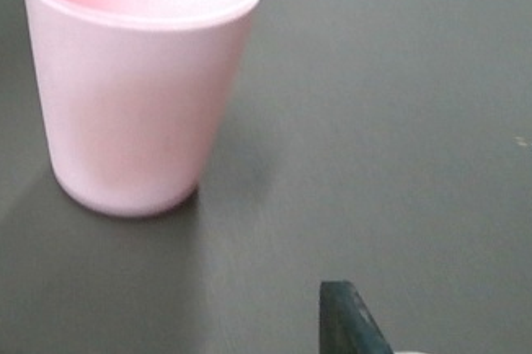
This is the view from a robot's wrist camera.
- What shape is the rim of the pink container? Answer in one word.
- Round
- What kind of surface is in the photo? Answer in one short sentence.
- It is a plain, dark grey surface.
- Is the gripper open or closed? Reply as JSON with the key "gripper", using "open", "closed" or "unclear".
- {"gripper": "unclear"}
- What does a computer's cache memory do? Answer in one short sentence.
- It keeps frequently used data close to the processor so it can be reached quickly.
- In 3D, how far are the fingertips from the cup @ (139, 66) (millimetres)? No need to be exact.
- The gap is 69 mm.
